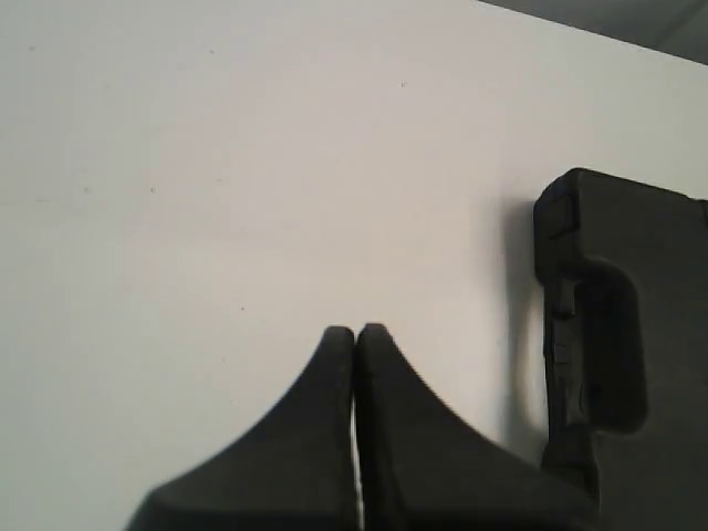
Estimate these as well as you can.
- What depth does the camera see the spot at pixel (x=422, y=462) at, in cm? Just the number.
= 6.5
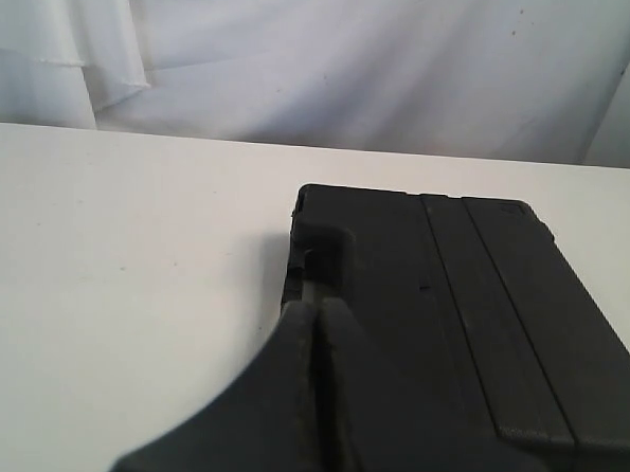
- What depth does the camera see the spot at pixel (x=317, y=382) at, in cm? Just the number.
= 10.0
